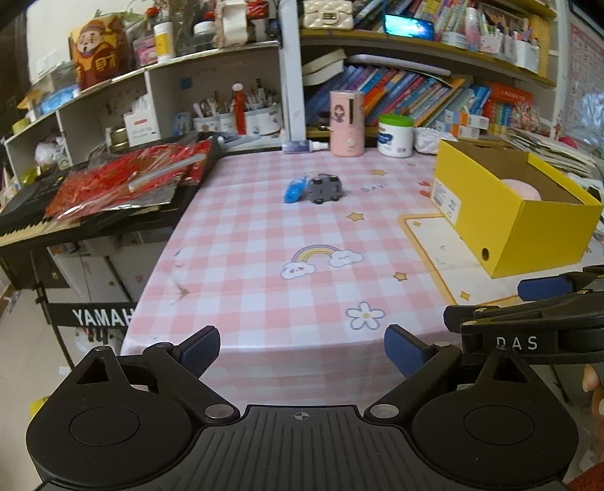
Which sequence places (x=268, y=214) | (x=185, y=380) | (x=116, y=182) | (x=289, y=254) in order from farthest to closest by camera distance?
1. (x=116, y=182)
2. (x=268, y=214)
3. (x=289, y=254)
4. (x=185, y=380)

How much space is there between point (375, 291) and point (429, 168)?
460 mm

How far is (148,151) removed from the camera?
635 mm

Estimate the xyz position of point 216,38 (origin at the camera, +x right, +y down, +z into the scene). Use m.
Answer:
(-0.218, -0.559, 0.522)

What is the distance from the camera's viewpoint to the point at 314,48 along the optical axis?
0.651 m

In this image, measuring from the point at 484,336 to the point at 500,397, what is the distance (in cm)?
8.0

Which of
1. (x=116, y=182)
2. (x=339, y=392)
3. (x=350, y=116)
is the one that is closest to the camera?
(x=339, y=392)

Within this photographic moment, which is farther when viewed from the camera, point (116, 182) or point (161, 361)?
point (116, 182)

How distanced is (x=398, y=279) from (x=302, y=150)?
0.496 meters

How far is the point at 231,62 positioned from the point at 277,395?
1024 mm

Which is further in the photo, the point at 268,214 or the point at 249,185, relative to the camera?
the point at 249,185

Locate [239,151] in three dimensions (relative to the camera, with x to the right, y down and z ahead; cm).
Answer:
(-19.3, -32.9, 79.0)

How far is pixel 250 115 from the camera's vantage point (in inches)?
32.37

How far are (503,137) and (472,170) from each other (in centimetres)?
72.0

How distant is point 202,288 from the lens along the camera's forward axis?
0.336 meters

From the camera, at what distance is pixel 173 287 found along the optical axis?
34.0 cm

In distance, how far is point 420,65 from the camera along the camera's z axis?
635mm

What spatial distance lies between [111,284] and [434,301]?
1.297 meters

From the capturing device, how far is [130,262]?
3.416ft

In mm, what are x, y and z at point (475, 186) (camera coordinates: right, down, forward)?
(242, -104, 336)

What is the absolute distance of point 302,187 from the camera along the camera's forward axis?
0.477 meters

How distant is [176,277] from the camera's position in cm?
35.5

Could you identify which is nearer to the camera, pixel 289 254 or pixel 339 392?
pixel 339 392
